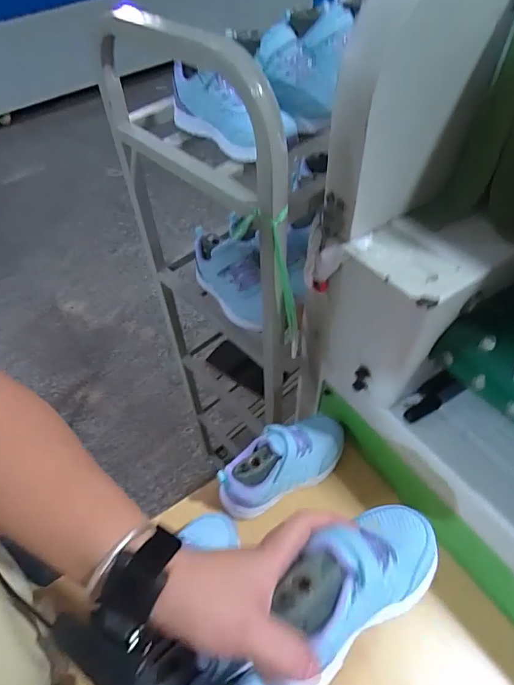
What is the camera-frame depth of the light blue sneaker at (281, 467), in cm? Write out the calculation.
Opposite edges: (218, 494), (342, 428)
True size across the view ≈ 17.6 cm
Size in pixels = √((342 - 218)² + (494 - 428)²) = 140 px
Focal length ≈ 430 px
Distance = focal length · true size / size in pixels = 430 · 17.6 / 140 = 54.1 cm
